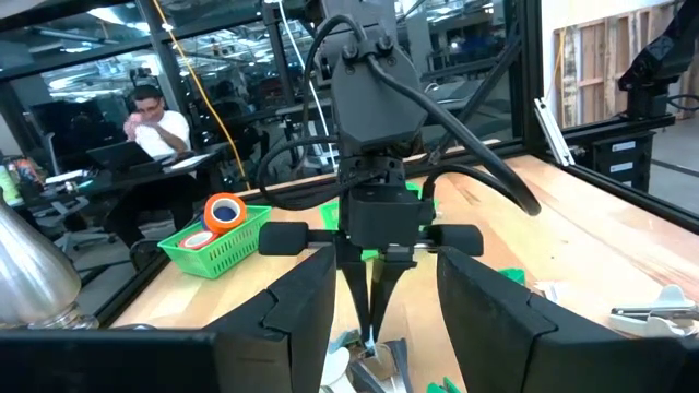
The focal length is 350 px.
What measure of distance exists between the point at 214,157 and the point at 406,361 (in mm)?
2178

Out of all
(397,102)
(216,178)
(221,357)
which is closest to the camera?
(221,357)

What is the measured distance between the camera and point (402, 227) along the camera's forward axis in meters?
0.24

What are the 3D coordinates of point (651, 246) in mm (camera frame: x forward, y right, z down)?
(391, 334, 51)

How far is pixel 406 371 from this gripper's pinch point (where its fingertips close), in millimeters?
220

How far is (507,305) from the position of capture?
0.07 m

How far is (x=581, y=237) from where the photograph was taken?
17.15 inches

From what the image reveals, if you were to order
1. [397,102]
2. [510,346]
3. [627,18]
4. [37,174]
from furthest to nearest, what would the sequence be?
[627,18], [37,174], [397,102], [510,346]

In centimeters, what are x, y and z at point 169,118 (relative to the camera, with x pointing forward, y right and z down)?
(240.2, -124.9, -55.9)

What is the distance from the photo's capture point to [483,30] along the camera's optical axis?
9.413 feet

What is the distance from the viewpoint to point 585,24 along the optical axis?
2898mm

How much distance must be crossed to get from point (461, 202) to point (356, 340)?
0.37 metres

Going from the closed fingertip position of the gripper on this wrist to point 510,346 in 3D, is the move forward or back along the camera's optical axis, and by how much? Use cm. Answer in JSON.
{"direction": "back", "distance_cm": 4.5}

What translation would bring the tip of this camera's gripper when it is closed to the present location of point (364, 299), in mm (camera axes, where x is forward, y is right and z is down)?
(193, 0, 66)

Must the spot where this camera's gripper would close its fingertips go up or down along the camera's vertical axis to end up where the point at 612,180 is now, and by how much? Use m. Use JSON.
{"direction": "up", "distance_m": 0.050}

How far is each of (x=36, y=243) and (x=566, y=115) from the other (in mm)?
3666

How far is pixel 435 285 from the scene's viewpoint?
16.06 inches

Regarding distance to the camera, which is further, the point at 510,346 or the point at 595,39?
the point at 595,39

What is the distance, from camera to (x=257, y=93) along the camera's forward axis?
302.3 cm

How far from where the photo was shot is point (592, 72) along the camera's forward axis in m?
3.01

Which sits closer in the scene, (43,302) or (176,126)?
(43,302)

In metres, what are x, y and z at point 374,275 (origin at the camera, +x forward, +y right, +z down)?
(0.309, 0.019, 0.066)

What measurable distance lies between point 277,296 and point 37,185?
311.6 centimetres

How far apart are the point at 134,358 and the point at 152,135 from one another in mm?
2653

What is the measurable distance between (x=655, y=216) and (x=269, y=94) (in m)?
2.96

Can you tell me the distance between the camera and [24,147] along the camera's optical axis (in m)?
2.80

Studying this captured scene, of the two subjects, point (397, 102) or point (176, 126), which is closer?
point (397, 102)
